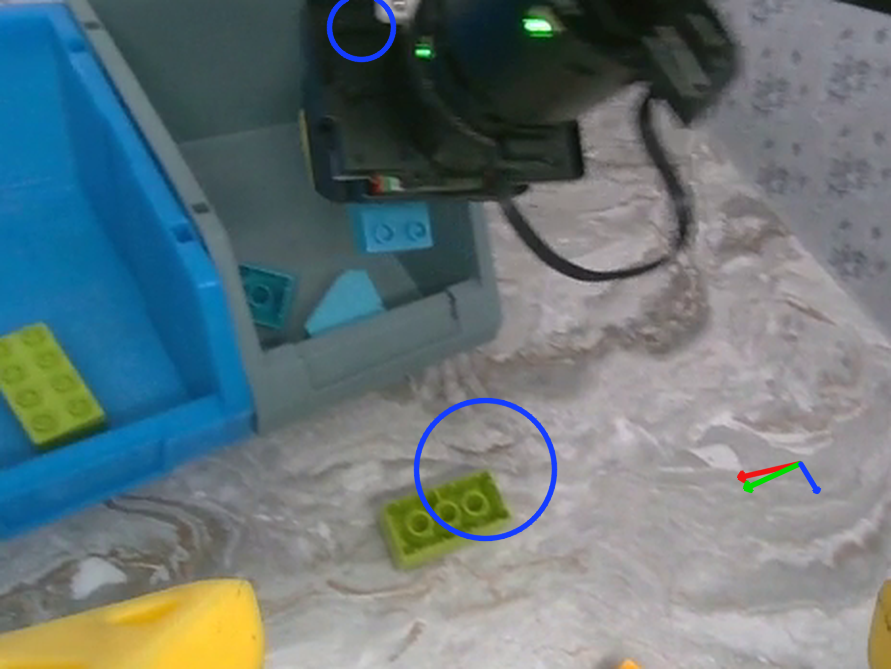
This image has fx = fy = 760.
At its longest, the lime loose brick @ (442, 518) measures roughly 66mm.
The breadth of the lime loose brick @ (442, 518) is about 35mm.
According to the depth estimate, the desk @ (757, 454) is 518mm from the camera.
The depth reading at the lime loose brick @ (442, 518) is 409mm.
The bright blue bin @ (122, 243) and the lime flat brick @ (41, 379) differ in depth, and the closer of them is the lime flat brick.
